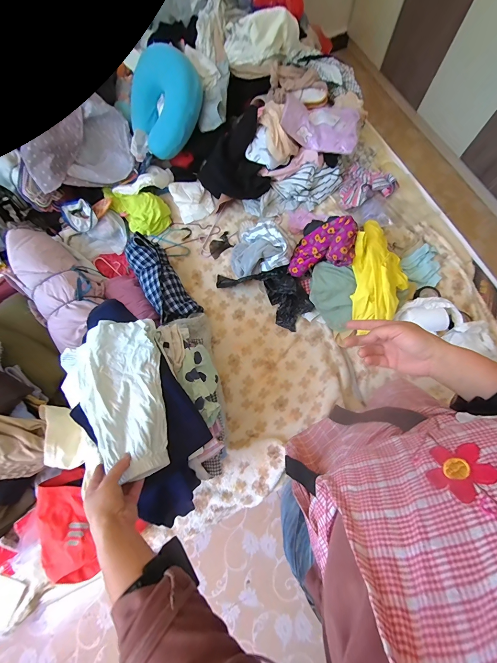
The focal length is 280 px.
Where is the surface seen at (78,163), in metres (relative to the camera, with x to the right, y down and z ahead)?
(-0.539, -0.535, 0.883)

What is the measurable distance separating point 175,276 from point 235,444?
49.8cm

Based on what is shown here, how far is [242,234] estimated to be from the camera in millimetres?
890

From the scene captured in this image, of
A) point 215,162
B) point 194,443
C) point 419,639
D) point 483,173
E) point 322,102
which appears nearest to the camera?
point 419,639

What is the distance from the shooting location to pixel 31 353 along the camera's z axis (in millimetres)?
691

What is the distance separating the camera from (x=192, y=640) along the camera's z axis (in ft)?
0.951

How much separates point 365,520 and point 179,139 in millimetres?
1026

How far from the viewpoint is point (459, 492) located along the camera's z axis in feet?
0.659

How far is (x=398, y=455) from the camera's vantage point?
0.255 meters

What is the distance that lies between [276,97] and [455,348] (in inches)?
37.62

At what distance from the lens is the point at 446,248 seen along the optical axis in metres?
0.862

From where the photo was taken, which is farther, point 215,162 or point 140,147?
point 140,147

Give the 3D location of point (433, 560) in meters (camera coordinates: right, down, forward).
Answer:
(0.120, 0.148, 0.180)

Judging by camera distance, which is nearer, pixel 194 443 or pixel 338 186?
pixel 194 443

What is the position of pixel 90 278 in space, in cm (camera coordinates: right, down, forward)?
(-44.6, -15.1, 78.4)

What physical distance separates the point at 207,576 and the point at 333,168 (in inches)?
60.42

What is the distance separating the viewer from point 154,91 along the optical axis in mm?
860

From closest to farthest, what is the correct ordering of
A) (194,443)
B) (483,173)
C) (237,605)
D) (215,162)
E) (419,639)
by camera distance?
(419,639), (194,443), (215,162), (237,605), (483,173)

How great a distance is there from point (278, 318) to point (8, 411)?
659 mm

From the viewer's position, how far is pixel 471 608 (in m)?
0.158

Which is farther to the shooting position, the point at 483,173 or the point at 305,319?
the point at 483,173

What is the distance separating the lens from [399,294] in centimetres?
74.7

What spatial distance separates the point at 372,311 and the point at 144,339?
553 millimetres
